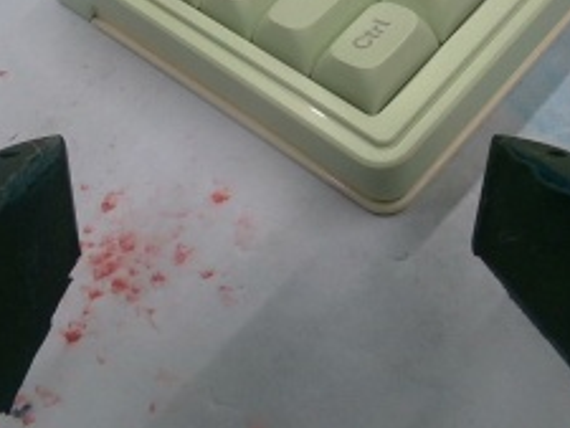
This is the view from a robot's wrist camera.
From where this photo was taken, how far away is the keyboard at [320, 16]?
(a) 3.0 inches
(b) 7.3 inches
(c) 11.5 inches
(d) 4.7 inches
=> d
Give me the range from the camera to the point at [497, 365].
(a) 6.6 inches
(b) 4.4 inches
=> b
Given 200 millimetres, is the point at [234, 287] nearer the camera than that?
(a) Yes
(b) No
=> a
